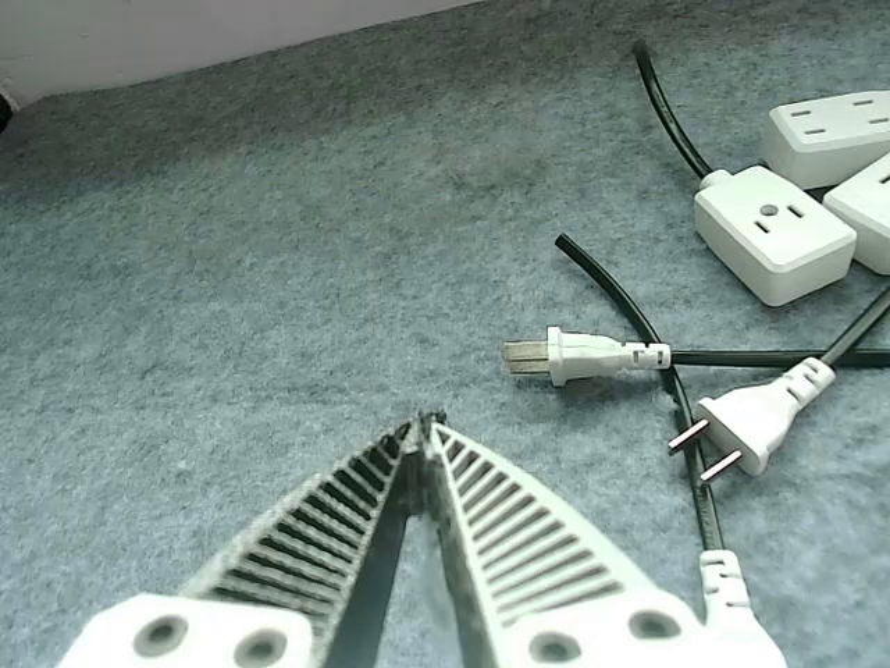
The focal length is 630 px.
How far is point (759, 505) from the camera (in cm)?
17.5
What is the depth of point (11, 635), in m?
0.219
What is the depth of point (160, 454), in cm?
25.0
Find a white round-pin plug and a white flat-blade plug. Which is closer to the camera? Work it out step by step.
White round-pin plug: at (744, 425), depth ~ 17.7 cm
White flat-blade plug: at (577, 355), depth ~ 20.0 cm
Compare the depths: 17.7 < 20.0
Answer: white round-pin plug
